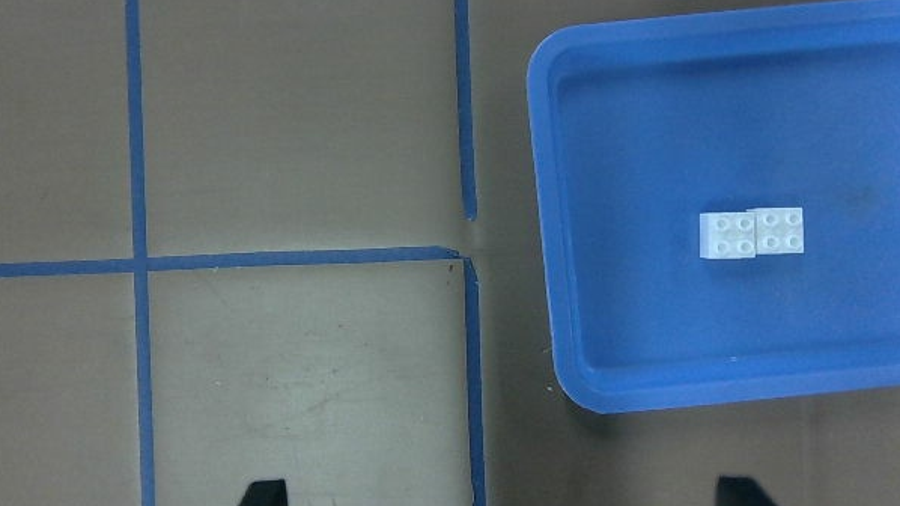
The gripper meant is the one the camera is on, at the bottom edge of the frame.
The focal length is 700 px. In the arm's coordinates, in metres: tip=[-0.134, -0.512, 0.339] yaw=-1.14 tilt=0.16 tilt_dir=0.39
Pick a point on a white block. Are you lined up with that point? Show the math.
White block: at (726, 232)
Going straight down, the gripper lands at: (470, 335)
Gap right in the picture ≈ 0.178 m
Gap up in the picture ≈ 0.070 m
Picture right, in the arm's axes = (cos(yaw), sin(yaw)) = (cos(-1.14), sin(-1.14)) = (0.418, -0.909)
Picture up, in the arm's axes = (-sin(yaw), cos(yaw)) = (0.909, 0.418)
Move = gap right * picture right + gap up * picture up = 0.178 * (0.418, -0.909) + 0.070 * (0.909, 0.418) = (0.138, -0.133) m
Target = tip + move = (-0.134, -0.512) + (0.138, -0.133) = (0.004, -0.645) m
Length of the move = sqrt(0.138^2 + (-0.133)^2) = 0.192 m
Lined up (within 0.02 m)? 0.192 >= 0.02, so no
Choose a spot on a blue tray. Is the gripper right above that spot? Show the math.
Blue tray: at (668, 119)
Going straight down, the gripper lands at: (470, 335)
Gap right in the picture ≈ 0.147 m
Gap up in the picture ≈ 0.154 m
Picture right, in the arm's axes = (cos(yaw), sin(yaw)) = (cos(-1.14), sin(-1.14)) = (0.418, -0.909)
Picture up, in the arm's axes = (-sin(yaw), cos(yaw)) = (0.909, 0.418)
Move = gap right * picture right + gap up * picture up = 0.147 * (0.418, -0.909) + 0.154 * (0.909, 0.418) = (0.201, -0.069) m
Target = tip + move = (-0.134, -0.512) + (0.201, -0.069) = (0.067, -0.581) m
Length of the move = sqrt(0.201^2 + (-0.069)^2) = 0.213 m
Lined up (within 0.02 m)? 0.213 >= 0.02, so no
